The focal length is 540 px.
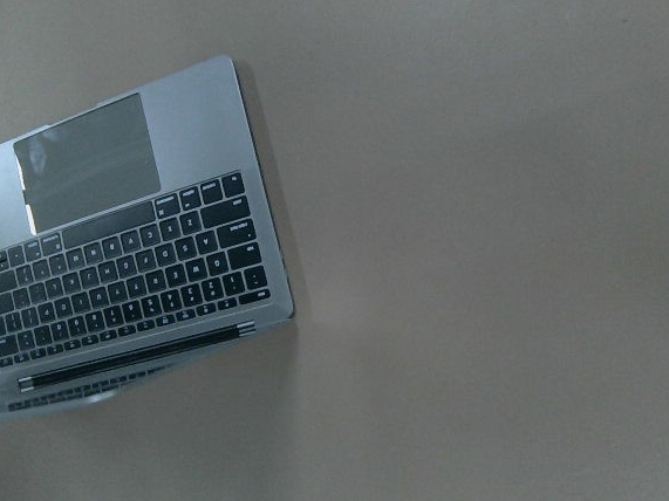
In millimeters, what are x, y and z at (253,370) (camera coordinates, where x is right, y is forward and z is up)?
(-63, 425, -94)

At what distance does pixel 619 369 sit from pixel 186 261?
1.050 feet

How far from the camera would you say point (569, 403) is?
357 mm

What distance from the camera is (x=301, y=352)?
41.3 cm

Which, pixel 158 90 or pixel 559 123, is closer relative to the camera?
pixel 559 123

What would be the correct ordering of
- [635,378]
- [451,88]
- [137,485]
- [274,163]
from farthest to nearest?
[137,485] → [274,163] → [451,88] → [635,378]

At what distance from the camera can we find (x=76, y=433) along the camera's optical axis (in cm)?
47.5

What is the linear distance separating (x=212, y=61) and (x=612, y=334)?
1.151ft

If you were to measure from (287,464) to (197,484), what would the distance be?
82mm

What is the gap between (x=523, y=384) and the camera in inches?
14.40

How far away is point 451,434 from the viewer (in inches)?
14.95

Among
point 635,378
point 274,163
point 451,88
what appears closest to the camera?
point 635,378

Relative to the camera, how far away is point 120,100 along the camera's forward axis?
0.450 m

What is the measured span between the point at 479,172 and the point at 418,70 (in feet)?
0.281

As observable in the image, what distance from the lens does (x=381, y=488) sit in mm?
395

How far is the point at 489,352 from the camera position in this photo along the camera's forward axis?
372mm

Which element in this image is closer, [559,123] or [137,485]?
[559,123]

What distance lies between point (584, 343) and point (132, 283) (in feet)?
1.125

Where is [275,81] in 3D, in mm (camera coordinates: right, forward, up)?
(-45, 419, 131)

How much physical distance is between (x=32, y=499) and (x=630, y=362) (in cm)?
50.9

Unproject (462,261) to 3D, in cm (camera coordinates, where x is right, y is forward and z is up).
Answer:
(8.9, 37.8, -0.8)

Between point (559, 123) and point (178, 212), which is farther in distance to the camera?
point (178, 212)

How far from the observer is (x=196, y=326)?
0.429 m
